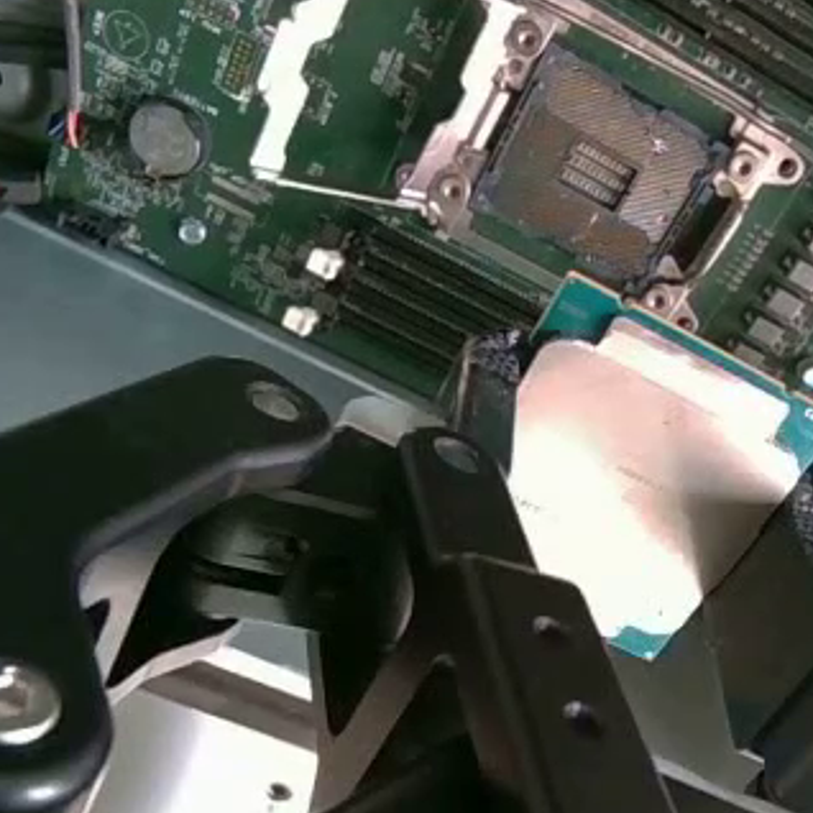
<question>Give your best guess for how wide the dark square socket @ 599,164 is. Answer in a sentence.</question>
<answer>It measures about 2.2 in.</answer>
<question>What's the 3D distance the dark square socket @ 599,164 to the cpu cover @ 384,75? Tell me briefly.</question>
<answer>Looks like 2.5 in.</answer>
